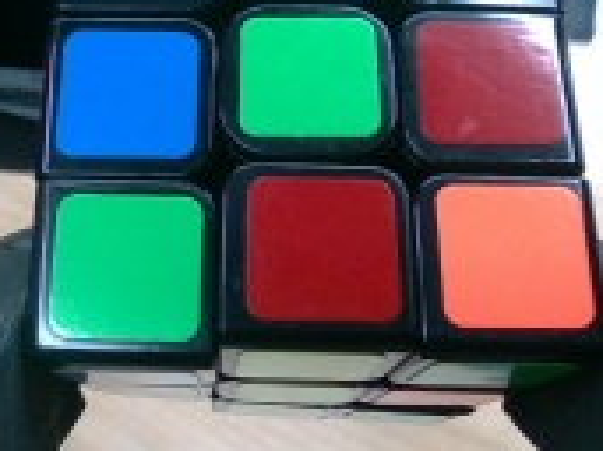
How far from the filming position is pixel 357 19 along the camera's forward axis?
8.4 cm

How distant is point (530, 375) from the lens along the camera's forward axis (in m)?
0.084

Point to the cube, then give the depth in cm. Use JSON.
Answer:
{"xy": [319, 118], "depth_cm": 8.1}

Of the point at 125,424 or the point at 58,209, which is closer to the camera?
the point at 58,209

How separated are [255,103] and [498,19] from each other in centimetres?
2.8

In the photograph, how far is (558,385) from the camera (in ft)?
0.287

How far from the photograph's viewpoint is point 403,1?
8.5 centimetres

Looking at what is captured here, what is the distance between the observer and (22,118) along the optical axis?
6.55 inches

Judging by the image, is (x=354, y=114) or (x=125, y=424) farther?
(x=125, y=424)

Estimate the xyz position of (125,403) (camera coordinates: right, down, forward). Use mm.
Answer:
(-68, 68, 289)

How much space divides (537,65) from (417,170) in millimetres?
18

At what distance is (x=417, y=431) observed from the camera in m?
0.267

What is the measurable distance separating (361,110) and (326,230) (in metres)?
0.014

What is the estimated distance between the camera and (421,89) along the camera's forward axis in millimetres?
82

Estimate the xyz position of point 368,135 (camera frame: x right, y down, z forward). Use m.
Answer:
(0.007, -0.009, 0.081)

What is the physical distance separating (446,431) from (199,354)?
8.27 inches

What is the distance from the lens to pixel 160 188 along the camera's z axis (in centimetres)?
7.6
